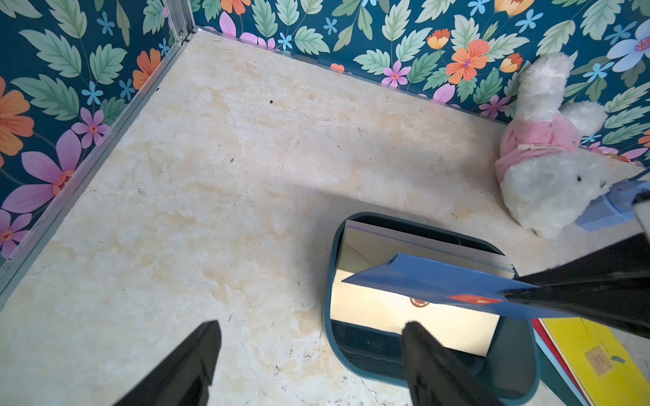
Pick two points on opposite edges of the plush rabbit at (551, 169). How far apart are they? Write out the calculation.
Actual size ≈ 31.0 cm
Opposite edges: (548, 54), (553, 237)
Size in pixels = √((553 − 548)² + (237 − 54)²) = 183 px
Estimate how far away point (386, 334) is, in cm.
28.5
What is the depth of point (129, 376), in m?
0.232
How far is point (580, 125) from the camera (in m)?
0.434
